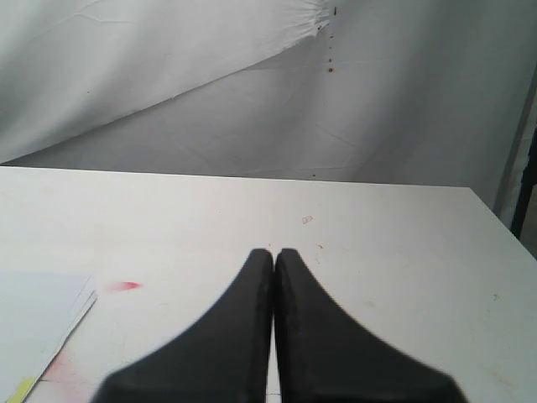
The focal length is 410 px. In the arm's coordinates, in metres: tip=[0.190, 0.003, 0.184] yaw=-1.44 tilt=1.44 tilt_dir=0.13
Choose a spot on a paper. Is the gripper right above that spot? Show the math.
Paper: at (44, 306)
Where the gripper would land: below the picture
Gap right in the picture: about -0.203 m
Gap up in the picture: about 0.206 m
Picture right, in the arm's axes = (cos(yaw), sin(yaw)) = (cos(-1.44), sin(-1.44)) = (0.130, -0.991)
Picture up, in the arm's axes = (-sin(yaw), cos(yaw)) = (0.991, 0.130)
Move = gap right * picture right + gap up * picture up = -0.203 * (0.130, -0.991) + 0.206 * (0.991, 0.130) = (0.178, 0.228) m
Target = tip + move = (0.190, 0.003) + (0.178, 0.228) = (0.368, 0.231) m
Length of the move = sqrt(0.178^2 + 0.228^2) = 0.289 m
Lined up (within 0.02 m)? 0.289 >= 0.02, so no
